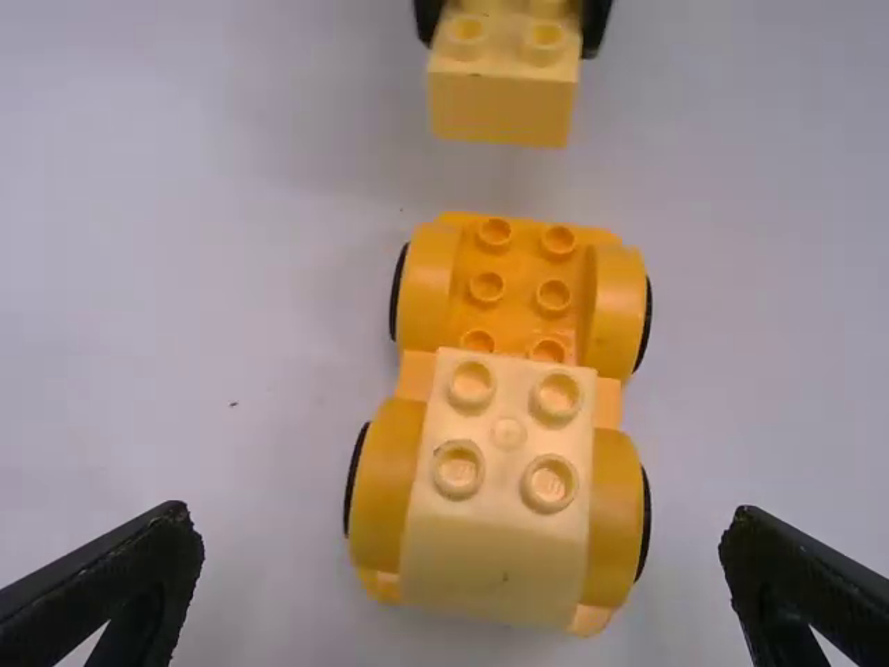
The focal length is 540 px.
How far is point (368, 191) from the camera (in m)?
0.171
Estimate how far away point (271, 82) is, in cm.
19.1
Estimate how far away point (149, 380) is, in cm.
14.5
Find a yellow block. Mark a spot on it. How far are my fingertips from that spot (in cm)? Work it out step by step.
Where the fingertips would meet: at (459, 535), depth ~ 9.5 cm
Yellow block: at (504, 59), depth ~ 11.3 cm
Ahead = object depth - fingertip depth = 11.3 - 9.5 = 1.8 cm
Right of the fingertips ~ 1.0 cm
Down from the fingertips ~ -9.3 cm
Straight-line distance = sqrt(ahead**2 + right**2 + down**2) = sqrt(1.8**2 + 1.0**2 + (-9.3)**2) = 9.5 cm
